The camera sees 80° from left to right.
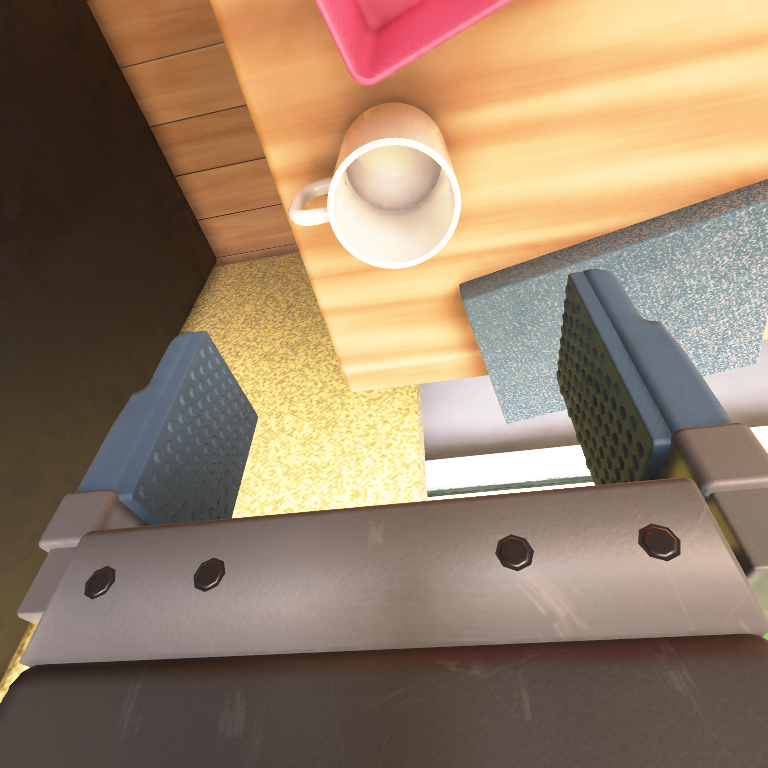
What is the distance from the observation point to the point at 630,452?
0.085 meters

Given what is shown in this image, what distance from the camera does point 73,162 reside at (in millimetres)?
767

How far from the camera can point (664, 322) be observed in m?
0.448

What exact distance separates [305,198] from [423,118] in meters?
0.104

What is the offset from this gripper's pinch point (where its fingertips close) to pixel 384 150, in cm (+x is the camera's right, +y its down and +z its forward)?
(-0.1, -17.7, 22.9)

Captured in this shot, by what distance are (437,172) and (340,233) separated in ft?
0.368

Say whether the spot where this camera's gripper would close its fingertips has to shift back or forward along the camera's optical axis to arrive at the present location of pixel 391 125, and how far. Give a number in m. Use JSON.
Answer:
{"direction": "forward", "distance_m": 0.164}

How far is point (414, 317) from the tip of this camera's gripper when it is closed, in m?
0.360

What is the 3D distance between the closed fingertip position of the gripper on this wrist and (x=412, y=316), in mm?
359

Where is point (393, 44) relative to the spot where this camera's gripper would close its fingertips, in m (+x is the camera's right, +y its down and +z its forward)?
(0.003, -0.173, 0.111)

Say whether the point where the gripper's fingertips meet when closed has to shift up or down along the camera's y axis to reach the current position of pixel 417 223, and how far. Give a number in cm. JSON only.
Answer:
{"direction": "up", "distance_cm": 12.2}

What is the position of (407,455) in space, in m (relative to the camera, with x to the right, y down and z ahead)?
(0.035, 0.106, 0.675)

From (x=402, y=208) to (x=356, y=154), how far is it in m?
0.117

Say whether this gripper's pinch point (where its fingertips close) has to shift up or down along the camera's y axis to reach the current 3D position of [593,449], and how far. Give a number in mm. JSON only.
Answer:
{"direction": "down", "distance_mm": 24}

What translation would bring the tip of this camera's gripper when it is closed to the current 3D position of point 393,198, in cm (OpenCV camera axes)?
(0.6, -15.0, 25.6)

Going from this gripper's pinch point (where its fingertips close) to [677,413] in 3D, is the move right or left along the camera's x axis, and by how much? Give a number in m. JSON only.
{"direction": "right", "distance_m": 0.048}

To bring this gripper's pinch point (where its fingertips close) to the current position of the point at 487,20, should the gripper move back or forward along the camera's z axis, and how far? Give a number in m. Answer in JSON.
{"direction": "forward", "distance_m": 0.175}

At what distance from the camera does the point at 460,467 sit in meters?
0.812

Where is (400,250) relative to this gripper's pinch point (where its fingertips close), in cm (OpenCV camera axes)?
(1.1, -9.4, 21.8)

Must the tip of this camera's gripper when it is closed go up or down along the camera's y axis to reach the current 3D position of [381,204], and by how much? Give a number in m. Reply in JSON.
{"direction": "up", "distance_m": 0.146}
